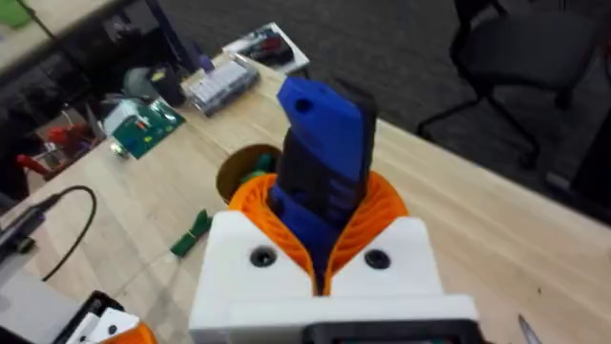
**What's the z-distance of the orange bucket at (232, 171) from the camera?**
69.6cm from the camera.

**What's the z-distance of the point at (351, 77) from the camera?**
242.0cm from the camera.

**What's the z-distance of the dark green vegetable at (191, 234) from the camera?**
69.8cm from the camera.

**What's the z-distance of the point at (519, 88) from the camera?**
194.6cm from the camera.

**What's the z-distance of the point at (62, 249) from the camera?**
77.7cm from the camera.

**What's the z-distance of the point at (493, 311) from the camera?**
49.7cm from the camera.

